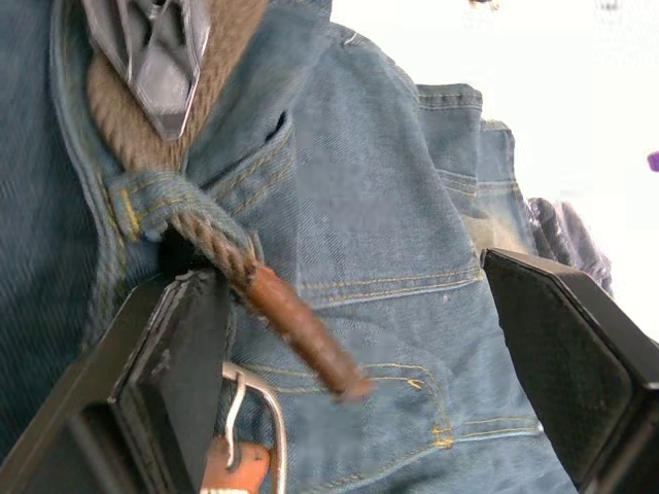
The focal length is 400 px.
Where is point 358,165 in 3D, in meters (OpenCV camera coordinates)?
(0.016, -0.043, 0.219)

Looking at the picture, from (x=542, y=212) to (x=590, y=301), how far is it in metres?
0.424

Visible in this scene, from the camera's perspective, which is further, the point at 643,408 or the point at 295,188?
the point at 295,188

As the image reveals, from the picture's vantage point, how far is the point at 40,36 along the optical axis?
3.89 inches

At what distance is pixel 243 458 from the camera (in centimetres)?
10.5

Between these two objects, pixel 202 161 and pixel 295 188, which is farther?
pixel 295 188

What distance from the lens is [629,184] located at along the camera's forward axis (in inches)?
19.74

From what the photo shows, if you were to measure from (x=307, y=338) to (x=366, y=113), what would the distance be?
177 mm

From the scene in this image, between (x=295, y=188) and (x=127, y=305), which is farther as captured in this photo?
(x=295, y=188)

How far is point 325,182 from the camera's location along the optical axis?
0.192 m

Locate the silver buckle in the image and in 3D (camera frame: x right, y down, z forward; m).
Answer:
[257, 422], at (-0.022, 0.054, 0.124)

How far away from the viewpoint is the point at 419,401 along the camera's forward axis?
20.0cm

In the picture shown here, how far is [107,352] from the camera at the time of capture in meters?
0.061

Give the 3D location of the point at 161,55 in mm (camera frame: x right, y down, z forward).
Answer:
(-43, -49, 103)

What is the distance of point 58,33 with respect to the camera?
3.84 inches

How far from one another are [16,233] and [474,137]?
291 mm

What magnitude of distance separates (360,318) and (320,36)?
0.129 metres

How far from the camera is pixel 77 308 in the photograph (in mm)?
91
